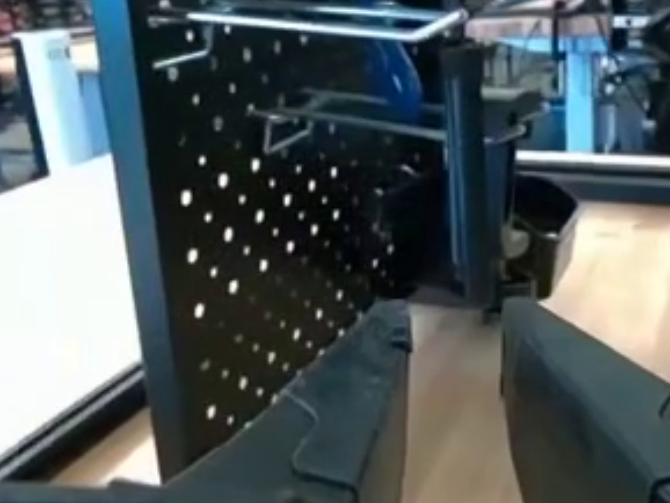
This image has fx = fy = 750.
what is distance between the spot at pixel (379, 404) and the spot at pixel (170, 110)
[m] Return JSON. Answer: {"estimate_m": 0.231}
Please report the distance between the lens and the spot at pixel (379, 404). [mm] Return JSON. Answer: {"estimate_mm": 73}
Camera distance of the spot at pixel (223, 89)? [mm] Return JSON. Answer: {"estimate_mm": 314}
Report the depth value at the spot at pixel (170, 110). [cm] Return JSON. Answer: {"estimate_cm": 28.3}
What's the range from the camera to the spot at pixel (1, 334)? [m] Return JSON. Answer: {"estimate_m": 0.592}
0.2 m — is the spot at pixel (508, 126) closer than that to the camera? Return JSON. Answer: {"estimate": false}
